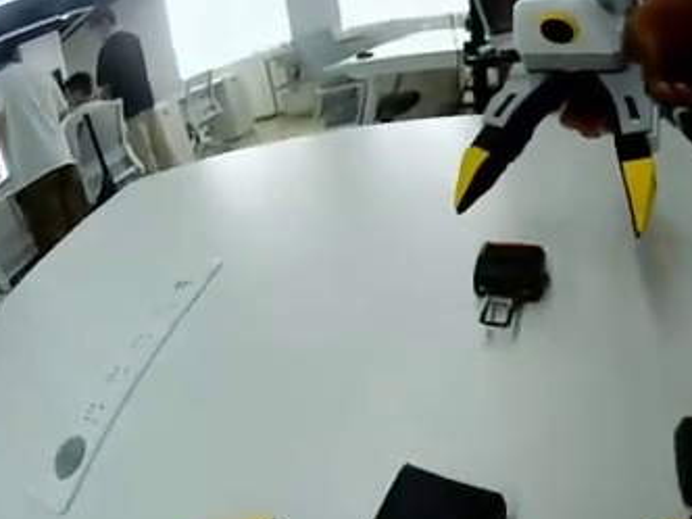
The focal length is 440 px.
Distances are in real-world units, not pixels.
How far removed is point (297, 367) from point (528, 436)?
0.522 feet

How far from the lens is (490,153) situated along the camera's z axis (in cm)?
28.9

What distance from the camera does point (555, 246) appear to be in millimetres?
334

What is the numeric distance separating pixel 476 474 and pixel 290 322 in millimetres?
191

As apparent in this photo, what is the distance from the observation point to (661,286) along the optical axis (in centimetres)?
26.0

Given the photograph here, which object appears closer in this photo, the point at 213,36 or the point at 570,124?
the point at 570,124

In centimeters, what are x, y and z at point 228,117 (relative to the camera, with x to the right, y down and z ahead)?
(-129.2, -148.5, 439.1)

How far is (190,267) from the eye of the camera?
18.74 inches

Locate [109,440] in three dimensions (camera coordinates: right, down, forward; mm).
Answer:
(-189, 126, 282)

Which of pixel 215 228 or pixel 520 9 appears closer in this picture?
pixel 520 9

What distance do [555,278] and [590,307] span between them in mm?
42

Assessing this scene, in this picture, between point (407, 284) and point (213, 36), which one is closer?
point (407, 284)

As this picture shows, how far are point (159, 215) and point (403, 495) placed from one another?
0.632 m

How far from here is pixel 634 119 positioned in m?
0.231

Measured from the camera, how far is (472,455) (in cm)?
20.1

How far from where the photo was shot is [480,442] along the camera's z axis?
8.14 inches

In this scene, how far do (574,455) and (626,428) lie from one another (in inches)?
1.35

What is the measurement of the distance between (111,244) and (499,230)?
22.89 inches

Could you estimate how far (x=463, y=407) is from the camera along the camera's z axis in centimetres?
22.9

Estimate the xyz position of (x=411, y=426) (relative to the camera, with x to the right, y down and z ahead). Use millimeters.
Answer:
(34, 92, 229)

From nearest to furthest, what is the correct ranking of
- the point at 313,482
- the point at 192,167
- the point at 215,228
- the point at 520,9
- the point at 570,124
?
the point at 313,482
the point at 520,9
the point at 570,124
the point at 215,228
the point at 192,167

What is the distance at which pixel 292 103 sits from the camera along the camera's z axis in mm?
4415

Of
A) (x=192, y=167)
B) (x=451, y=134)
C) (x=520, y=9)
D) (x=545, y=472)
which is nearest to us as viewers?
(x=545, y=472)
